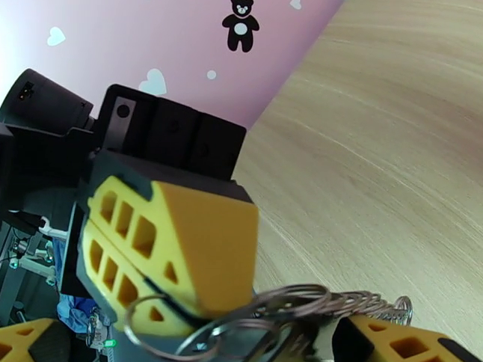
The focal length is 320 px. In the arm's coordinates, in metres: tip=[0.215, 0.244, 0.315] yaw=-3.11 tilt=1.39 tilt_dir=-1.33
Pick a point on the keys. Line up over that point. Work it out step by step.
Keys: pixel (288, 355)
Where the gripper would land: (204, 342)
Error right in the picture ≈ 0.024 m
Error up in the picture ≈ -0.009 m
Picture right, in the arm's axes = (cos(yaw), sin(yaw)) = (cos(-3.11), sin(-3.11)) = (-1.000, -0.032)
Picture up, in the arm's axes = (-sin(yaw), cos(yaw)) = (0.032, -1.000)
Move = error right × picture right + error up × picture up = 0.024 × (-1.000, -0.032) + (-0.009) × (0.032, -1.000) = (-0.024, 0.008) m
Goal = tip + move = (0.215, 0.244) + (-0.024, 0.008) = (0.191, 0.252) m
Distance to move = √((-0.024)² + 0.008²) = 0.025 m
Lined up before the move (within 0.02 m)? 0.025 ≥ 0.02, so no
